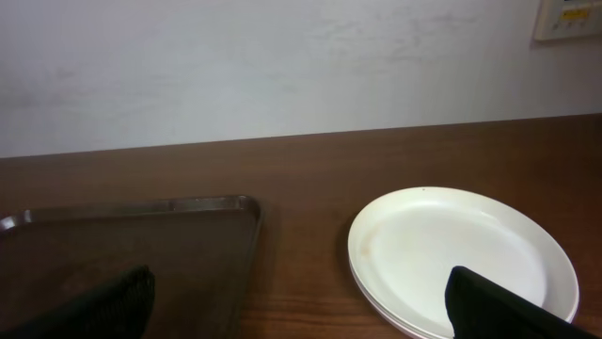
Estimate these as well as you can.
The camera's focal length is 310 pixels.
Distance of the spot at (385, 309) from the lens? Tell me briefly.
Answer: The spot at (385, 309) lies at roughly 9.8 inches from the camera.
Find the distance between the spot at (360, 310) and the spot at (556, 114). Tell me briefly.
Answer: Taking depth into account, the spot at (360, 310) and the spot at (556, 114) are 22.4 inches apart.
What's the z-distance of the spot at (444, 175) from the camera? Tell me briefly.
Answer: The camera is separated from the spot at (444, 175) by 17.3 inches.
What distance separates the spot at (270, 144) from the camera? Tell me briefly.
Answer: The camera sees the spot at (270, 144) at a depth of 23.8 inches.
